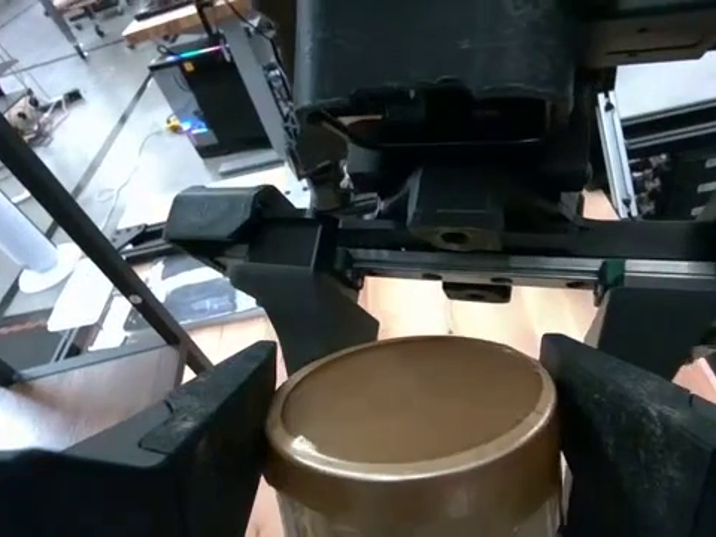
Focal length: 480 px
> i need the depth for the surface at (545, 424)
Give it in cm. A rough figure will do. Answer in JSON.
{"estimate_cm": 8}
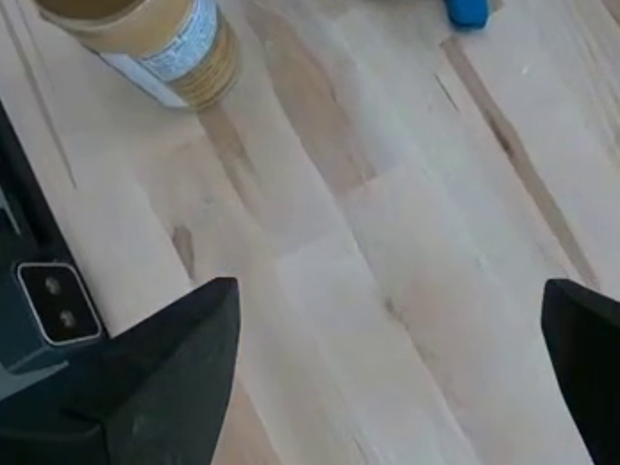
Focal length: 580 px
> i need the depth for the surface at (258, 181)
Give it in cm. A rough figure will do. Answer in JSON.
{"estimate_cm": 32}
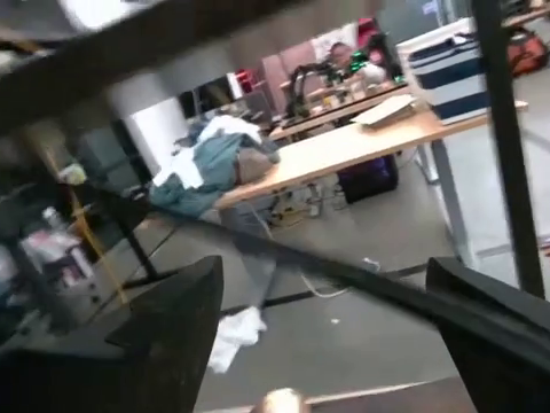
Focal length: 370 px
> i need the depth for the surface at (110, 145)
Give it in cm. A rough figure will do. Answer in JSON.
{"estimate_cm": 509}
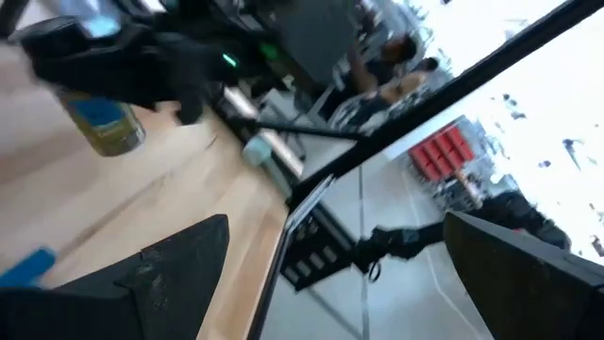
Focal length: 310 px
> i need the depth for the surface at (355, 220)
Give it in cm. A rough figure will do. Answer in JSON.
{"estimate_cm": 305}
